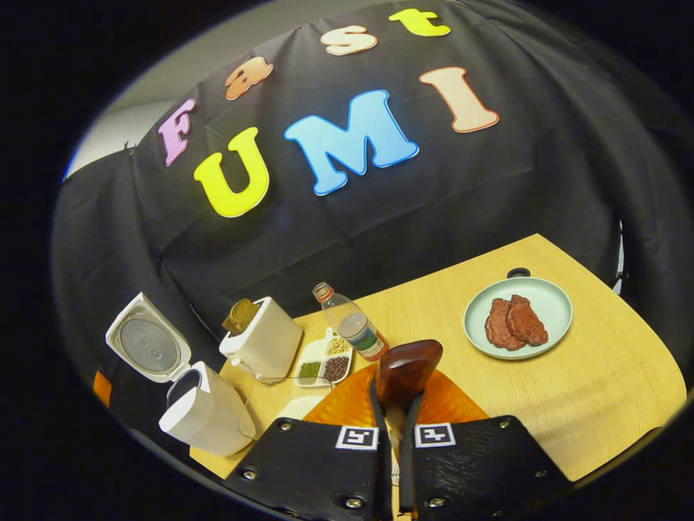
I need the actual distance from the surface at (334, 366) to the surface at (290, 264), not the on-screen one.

44.7 centimeters

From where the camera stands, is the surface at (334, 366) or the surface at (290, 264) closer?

The surface at (334, 366)

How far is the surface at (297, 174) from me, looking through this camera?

68.2 centimeters

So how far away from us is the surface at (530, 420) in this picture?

16.1 centimeters

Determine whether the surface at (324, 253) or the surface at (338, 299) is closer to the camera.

The surface at (338, 299)

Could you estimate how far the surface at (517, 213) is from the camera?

55.9 centimeters

